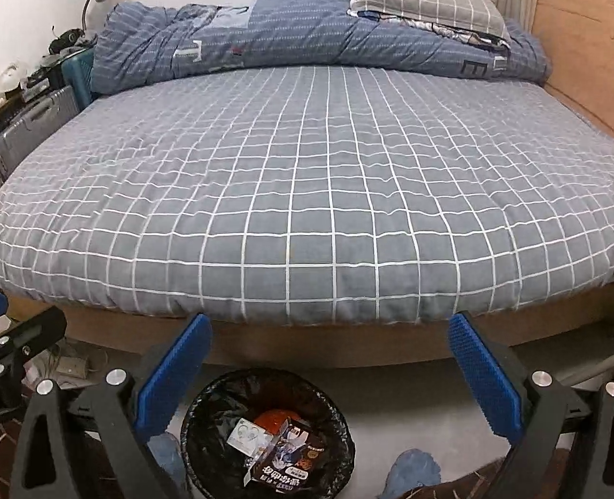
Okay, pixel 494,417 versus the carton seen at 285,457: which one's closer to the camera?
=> pixel 494,417
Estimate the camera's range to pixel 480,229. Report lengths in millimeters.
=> about 326 millimeters
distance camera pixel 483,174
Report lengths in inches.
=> about 16.3 inches
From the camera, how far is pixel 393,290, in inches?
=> about 12.1 inches
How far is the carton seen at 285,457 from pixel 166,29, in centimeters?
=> about 145.8 centimeters
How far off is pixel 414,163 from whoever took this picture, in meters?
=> about 0.436 meters
